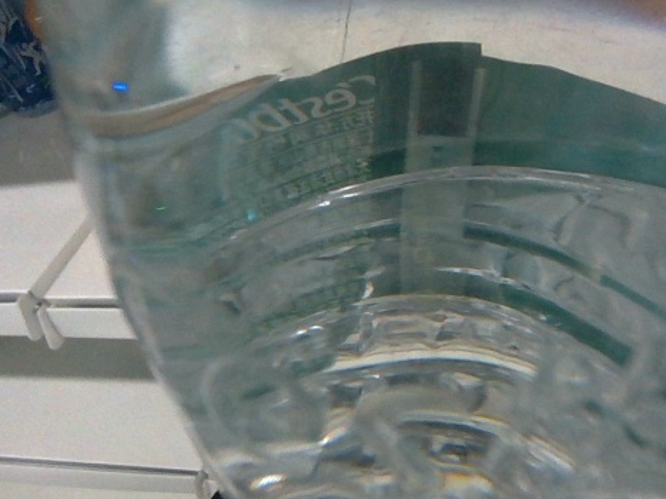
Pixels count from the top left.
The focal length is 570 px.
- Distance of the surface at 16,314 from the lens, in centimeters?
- 42.4 cm
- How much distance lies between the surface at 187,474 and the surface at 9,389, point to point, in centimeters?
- 32.4 cm
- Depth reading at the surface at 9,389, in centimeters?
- 78.7 cm
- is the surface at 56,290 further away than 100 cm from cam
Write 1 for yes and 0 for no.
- 0
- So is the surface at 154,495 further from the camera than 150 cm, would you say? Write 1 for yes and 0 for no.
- 0
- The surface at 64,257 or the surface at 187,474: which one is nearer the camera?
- The surface at 64,257
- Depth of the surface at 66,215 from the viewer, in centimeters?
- 49.0 cm
